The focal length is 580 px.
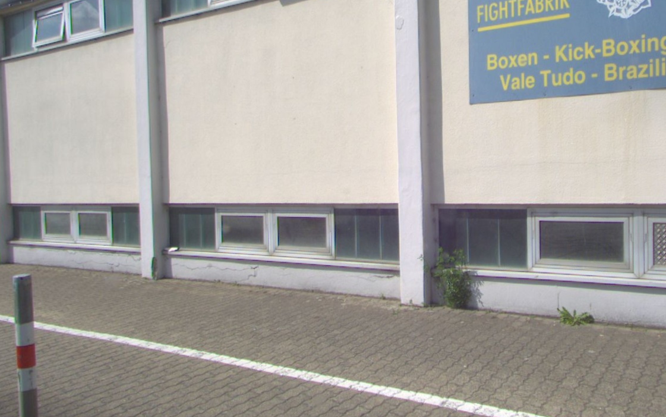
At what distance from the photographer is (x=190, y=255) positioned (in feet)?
27.0

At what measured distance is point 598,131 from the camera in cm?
487

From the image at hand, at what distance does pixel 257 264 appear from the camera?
24.6ft

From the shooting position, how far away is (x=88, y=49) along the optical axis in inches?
374

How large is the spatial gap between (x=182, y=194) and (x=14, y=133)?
4.50 meters

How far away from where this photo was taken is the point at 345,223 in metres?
6.61

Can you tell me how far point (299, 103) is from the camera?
6.95 meters

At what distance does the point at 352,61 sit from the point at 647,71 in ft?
10.2

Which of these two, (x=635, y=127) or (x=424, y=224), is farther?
(x=424, y=224)

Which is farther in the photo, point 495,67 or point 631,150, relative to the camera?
point 495,67

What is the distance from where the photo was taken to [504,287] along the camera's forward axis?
5465 mm

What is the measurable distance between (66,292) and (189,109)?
275 cm

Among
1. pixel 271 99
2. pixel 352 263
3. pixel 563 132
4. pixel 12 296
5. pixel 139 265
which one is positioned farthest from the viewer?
pixel 139 265

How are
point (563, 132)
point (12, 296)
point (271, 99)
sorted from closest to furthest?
point (563, 132) → point (271, 99) → point (12, 296)

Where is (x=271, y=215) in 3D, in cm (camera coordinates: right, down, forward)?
(-74, 8, 740)

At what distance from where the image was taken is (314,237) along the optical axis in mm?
6957

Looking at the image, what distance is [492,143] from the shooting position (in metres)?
5.47

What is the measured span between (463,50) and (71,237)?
7334 millimetres

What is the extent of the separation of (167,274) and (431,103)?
4.67 metres

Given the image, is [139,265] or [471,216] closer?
[471,216]

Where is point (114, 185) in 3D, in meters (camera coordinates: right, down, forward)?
(-3.25, -0.34, 9.27)

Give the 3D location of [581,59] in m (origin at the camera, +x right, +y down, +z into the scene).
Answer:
(2.20, -1.27, 4.89)

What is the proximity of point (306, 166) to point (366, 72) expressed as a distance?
1301 mm
